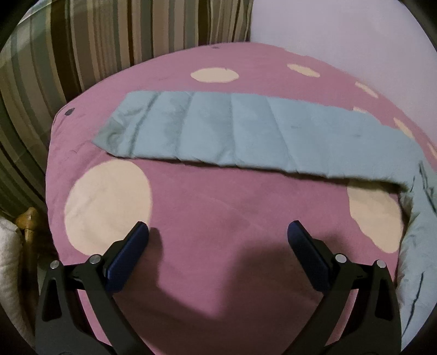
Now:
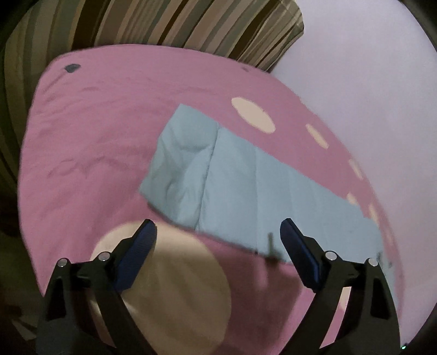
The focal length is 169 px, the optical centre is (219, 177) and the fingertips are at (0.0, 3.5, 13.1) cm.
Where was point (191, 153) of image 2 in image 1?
[132, 115]
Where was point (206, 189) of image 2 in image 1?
[139, 131]
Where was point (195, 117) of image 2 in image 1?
[137, 95]
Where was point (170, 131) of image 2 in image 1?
[118, 110]
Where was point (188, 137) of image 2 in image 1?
[130, 108]
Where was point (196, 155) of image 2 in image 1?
[136, 115]
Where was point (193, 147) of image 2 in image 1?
[133, 111]
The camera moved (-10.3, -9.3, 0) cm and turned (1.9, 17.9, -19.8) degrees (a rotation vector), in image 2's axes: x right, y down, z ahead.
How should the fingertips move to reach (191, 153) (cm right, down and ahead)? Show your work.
Same point in image 1: (132, 115)
Lens distortion: too large to triangulate
Estimated depth ≈ 14.5 cm
Right of the camera = (x - centre x) · depth / focal length = (191 - 219) · 14.5 / 169 = -2.4 cm
Down from the camera = (y - centre y) · depth / focal length = (153 - 177) · 14.5 / 169 = -2.1 cm
Offset = (right, down, depth) - fingertips = (-2.4, -2.1, 14.5) - (0.0, 3.5, 13.1) = (-2.4, -5.6, 1.4) cm
Between the fingers? no
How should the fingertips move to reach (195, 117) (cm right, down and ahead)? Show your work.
Same point in image 1: (137, 95)
Lens distortion: too large to triangulate
Estimated depth ≈ 16.8 cm
Right of the camera ≈ -2.5 cm
Down from the camera ≈ -6.3 cm
Offset = (right, down, depth) - fingertips = (-2.5, -6.3, 16.8) - (0.0, 3.5, 13.1) = (-2.5, -9.8, 3.7) cm
Between the fingers? no
